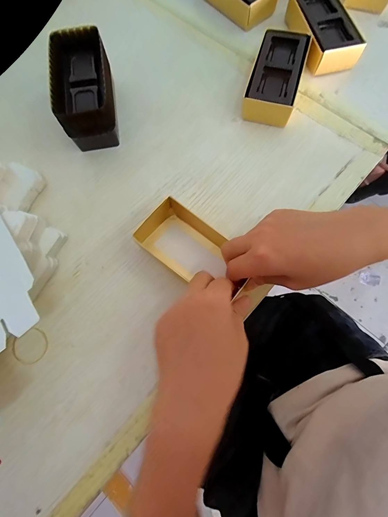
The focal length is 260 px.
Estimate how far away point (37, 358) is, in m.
0.26
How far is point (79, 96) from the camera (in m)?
0.28
